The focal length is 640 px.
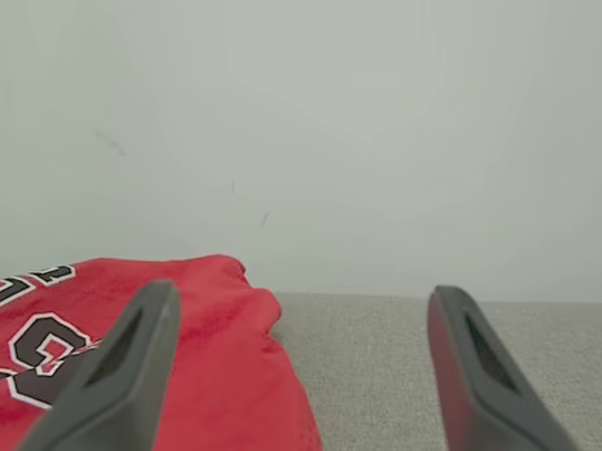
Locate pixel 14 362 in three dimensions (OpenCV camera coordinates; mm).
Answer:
(-159, 76, 356)

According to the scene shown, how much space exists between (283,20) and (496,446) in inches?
22.19

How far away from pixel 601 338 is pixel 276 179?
345 mm

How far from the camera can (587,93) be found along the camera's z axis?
0.590 meters

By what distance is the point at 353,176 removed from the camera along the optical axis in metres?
0.644

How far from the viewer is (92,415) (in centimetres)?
8.0

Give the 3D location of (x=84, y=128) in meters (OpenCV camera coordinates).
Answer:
(-0.221, -0.098, 0.651)

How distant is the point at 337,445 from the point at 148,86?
0.439 m

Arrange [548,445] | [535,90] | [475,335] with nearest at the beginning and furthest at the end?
1. [548,445]
2. [475,335]
3. [535,90]

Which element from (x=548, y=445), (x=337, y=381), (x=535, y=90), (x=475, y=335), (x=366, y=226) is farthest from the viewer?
(x=366, y=226)

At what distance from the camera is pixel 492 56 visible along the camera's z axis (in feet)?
1.925

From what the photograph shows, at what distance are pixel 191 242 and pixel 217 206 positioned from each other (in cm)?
5.1

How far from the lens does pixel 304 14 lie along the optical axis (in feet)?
1.939

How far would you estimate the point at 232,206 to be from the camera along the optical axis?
66.8 centimetres

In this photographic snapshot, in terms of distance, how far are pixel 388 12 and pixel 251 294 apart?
327 mm

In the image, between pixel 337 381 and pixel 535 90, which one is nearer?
pixel 337 381

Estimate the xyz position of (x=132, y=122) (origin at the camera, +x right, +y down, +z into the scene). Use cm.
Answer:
(-17.0, -10.4, 64.5)

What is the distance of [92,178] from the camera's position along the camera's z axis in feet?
2.195

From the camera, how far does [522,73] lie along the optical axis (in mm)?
589

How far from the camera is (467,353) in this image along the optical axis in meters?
0.089

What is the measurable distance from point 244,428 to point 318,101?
1.274ft

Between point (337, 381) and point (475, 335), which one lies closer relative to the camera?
point (475, 335)

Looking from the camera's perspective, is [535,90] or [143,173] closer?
[535,90]
